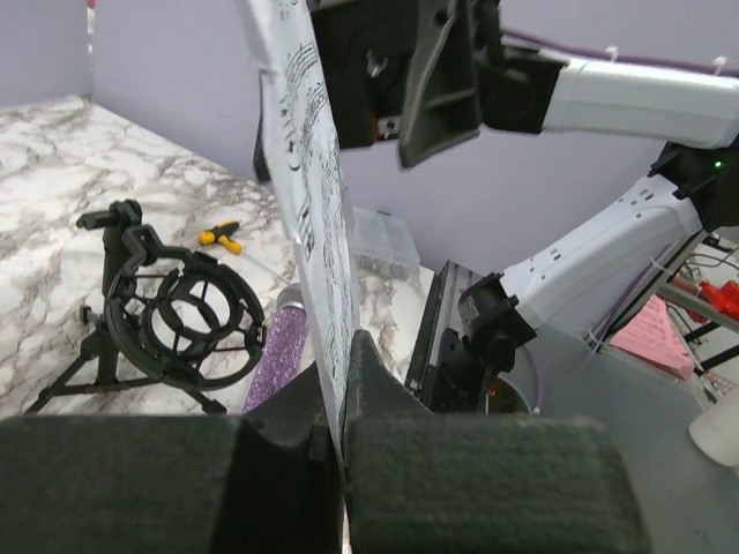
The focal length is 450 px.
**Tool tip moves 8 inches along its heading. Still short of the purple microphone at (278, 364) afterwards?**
no

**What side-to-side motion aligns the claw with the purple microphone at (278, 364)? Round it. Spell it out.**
left by three inches

